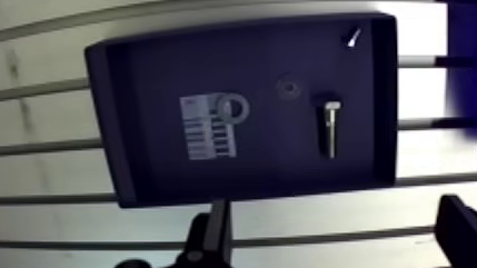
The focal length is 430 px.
### What is the maximum extent of the black tray near (290, 61)?
21.0 cm

### Give me the width of the black tray near (290, 61), please.
13.1 cm

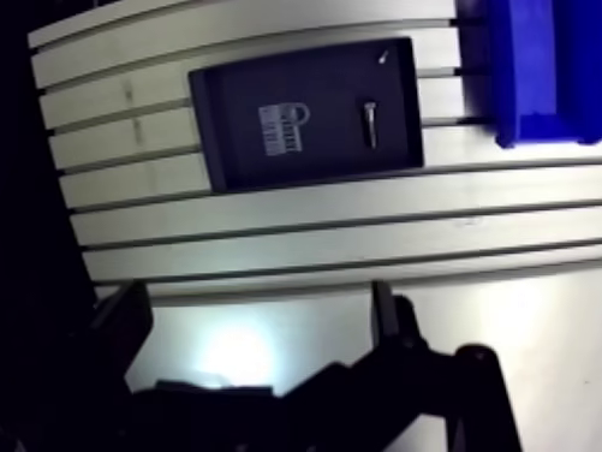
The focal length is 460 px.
### Give me the width of the white barcode label near (281, 117), please.
3.9 cm

